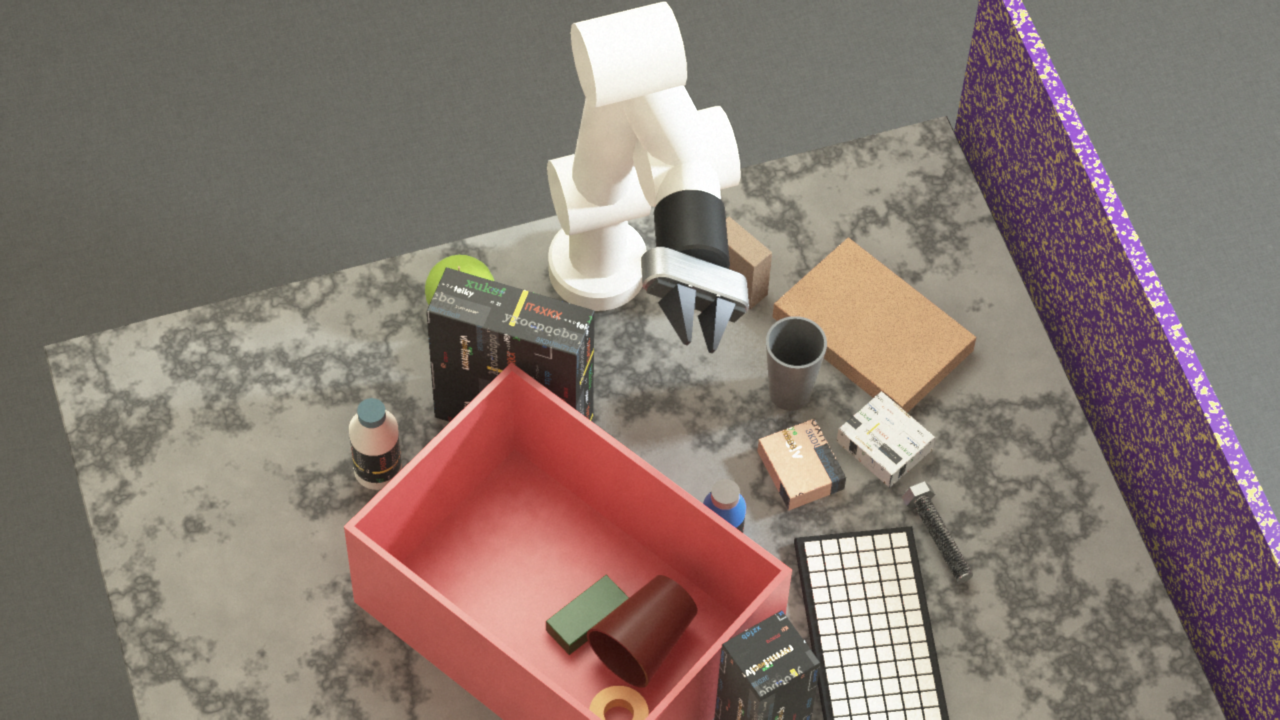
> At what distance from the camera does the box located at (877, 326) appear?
Somewhere near 3.3 m.
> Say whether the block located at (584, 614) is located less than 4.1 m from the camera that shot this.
Yes
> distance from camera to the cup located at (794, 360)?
Around 3.3 m.
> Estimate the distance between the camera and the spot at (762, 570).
About 3.0 m.
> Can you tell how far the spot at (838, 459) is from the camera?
3.3 m.
